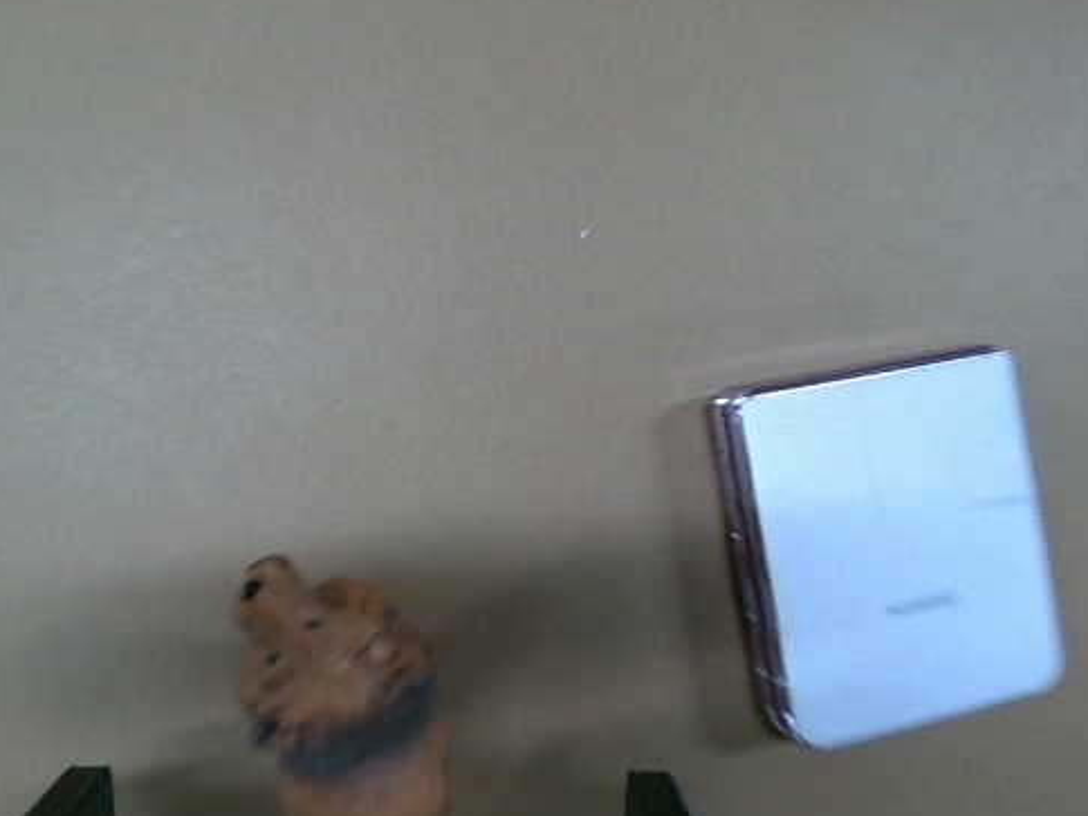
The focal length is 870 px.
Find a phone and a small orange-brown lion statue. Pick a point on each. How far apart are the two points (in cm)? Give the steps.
Phone: pixel (880, 492), depth: about 20.8 cm
Small orange-brown lion statue: pixel (337, 678), depth: about 15.1 cm
Offset across the image: about 12.8 cm
Depth offset = 20.8 - 15.1 = 5.7 cm
Straight-line distance = sqrt(offset across the image^2 + depth offset^2) = sqrt(12.8^2 + 5.7^2) = 14.0 cm
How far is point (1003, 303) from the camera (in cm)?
21.9
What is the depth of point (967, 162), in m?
0.218
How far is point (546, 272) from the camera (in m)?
0.204
